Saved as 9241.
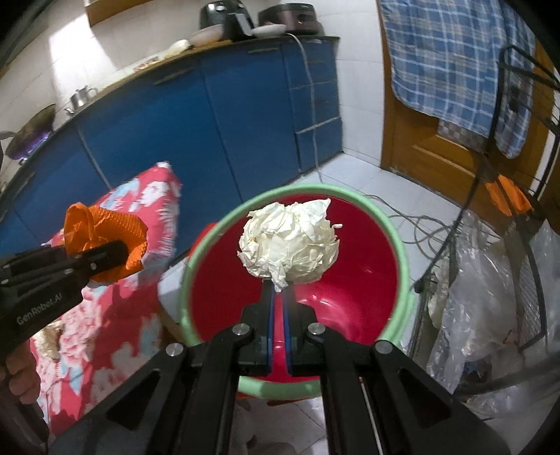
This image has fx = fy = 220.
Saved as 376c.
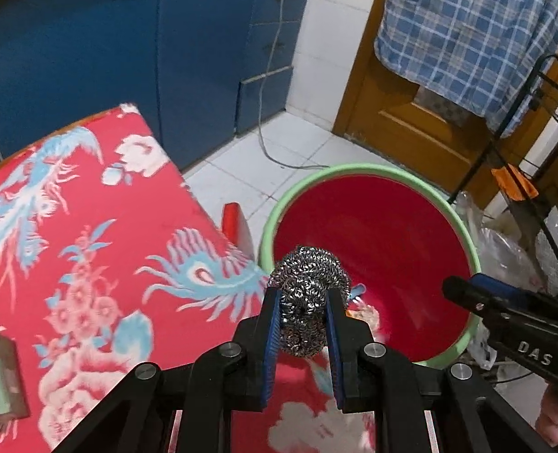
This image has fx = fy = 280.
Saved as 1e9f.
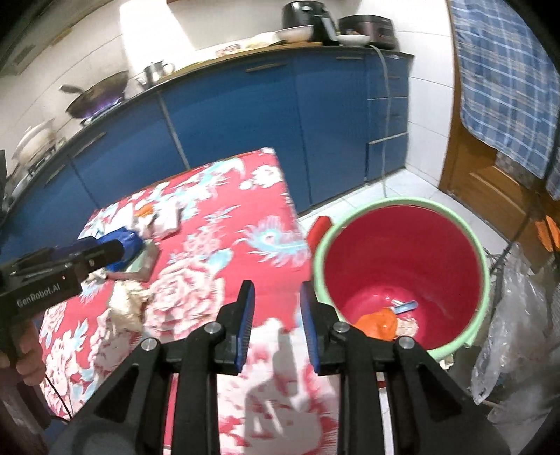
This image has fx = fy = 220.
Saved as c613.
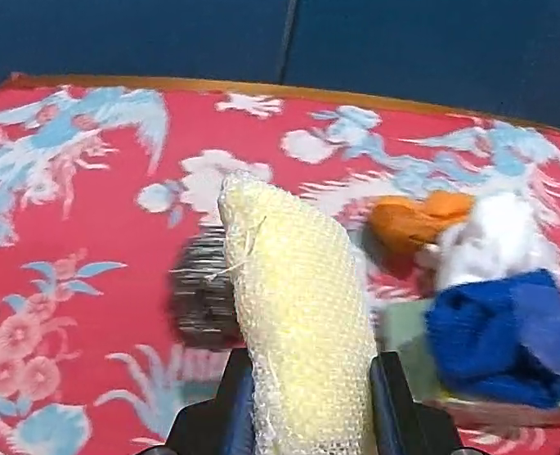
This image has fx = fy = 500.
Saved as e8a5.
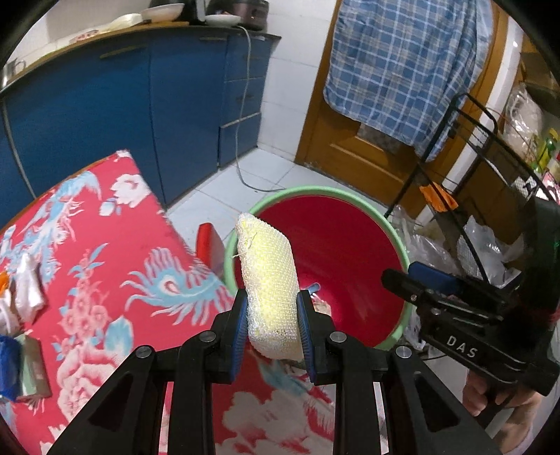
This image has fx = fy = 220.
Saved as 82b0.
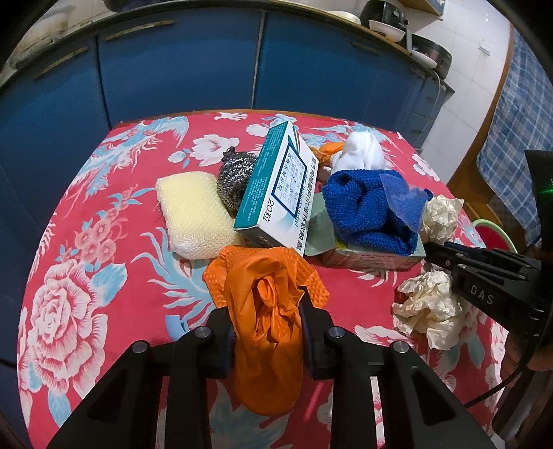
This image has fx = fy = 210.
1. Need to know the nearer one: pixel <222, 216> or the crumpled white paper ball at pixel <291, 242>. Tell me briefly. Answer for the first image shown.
Looks like the crumpled white paper ball at pixel <291, 242>.
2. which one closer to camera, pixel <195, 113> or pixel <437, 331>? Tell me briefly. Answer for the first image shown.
I'd say pixel <437, 331>.
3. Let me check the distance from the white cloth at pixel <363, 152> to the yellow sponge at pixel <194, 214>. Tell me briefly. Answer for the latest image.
roughly 5.1 inches
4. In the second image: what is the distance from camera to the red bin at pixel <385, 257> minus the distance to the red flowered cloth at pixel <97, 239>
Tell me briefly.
That's about 8.9 inches.
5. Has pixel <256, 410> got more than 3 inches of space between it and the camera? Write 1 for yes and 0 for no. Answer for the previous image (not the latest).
1
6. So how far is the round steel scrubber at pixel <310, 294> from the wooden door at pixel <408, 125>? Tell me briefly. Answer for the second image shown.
Roughly 48.5 inches in a straight line.
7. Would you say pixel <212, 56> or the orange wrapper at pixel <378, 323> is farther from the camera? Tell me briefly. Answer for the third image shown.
Looks like pixel <212, 56>.
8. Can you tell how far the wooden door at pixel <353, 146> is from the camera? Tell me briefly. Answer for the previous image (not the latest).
It's roughly 42.9 inches from the lens.
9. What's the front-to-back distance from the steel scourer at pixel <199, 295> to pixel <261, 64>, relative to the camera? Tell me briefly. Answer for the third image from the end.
The gap is 16.4 inches.
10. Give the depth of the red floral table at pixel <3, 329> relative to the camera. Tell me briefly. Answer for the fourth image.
Around 8.6 inches.
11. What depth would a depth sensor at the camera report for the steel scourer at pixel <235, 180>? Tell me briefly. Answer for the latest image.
I'd estimate 5.6 inches.
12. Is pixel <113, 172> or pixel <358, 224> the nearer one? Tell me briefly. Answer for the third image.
It's pixel <358, 224>.
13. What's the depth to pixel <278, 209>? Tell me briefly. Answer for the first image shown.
4.5 inches or so.
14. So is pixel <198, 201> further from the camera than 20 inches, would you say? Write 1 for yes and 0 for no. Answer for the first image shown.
1
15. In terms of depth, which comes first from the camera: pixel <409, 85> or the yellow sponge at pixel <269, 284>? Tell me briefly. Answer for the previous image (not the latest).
Closer: the yellow sponge at pixel <269, 284>
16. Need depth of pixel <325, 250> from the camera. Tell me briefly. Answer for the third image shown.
Somewhere near 10.8 inches.
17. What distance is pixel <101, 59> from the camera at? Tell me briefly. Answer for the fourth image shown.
Close to 20.9 inches.
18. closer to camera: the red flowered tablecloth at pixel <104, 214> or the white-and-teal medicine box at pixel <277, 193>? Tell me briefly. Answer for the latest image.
Closer: the white-and-teal medicine box
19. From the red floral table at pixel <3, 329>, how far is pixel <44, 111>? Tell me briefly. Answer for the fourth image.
About 7.7 inches apart.
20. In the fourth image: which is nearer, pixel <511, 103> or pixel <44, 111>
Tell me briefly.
Going with pixel <44, 111>.
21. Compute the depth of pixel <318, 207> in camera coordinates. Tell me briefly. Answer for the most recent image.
6.3 inches or so.
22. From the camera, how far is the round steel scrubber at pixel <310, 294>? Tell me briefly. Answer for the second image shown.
The depth is 4.8 inches.
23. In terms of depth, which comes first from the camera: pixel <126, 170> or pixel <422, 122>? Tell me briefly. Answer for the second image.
Looks like pixel <126, 170>.
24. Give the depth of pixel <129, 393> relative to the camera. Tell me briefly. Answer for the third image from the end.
Approximately 8.1 inches.
